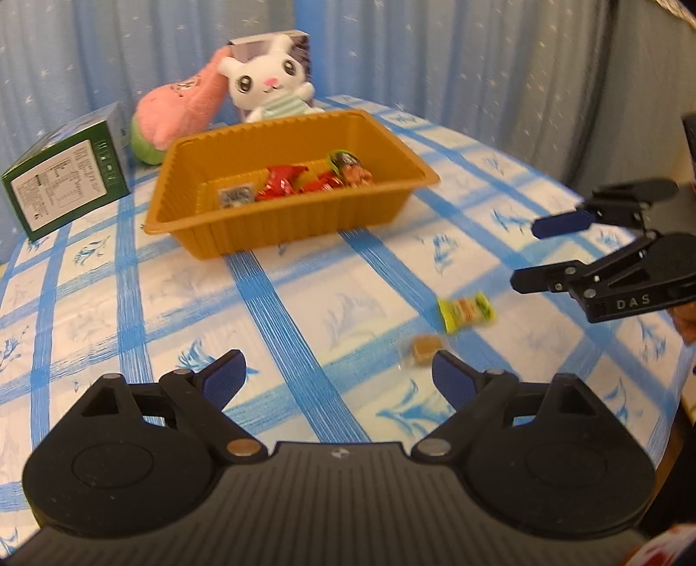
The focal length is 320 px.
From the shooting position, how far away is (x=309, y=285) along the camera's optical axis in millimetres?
281

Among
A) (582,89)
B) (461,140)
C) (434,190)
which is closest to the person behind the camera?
(434,190)

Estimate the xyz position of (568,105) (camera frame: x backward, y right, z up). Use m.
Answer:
(-0.879, 0.869, 0.648)

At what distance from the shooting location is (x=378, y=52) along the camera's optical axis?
691 mm

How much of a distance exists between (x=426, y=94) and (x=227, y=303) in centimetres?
81.9

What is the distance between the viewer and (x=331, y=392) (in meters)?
0.209

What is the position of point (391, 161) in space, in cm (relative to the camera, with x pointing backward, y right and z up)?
(-35.3, 5.9, 13.1)

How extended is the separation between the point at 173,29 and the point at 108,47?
0.171m

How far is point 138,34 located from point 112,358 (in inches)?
28.71

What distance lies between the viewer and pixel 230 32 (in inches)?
21.17

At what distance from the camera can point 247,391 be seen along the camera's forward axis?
0.208 metres

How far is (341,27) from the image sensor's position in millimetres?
647

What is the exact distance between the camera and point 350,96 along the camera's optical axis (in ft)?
2.432

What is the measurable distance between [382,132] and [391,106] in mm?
548

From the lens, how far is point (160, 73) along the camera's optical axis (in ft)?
1.914

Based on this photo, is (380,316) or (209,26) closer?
(380,316)

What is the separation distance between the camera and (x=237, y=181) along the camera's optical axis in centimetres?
40.4

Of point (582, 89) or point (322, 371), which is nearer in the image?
point (322, 371)

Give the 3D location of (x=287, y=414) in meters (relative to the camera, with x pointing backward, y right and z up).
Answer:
(-0.198, -0.034, -0.091)

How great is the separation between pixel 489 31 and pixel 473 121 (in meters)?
0.328

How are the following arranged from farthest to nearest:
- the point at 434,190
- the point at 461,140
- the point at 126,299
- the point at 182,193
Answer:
the point at 461,140
the point at 434,190
the point at 182,193
the point at 126,299

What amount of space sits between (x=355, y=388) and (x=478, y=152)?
451 mm

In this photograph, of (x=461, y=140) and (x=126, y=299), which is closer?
(x=126, y=299)
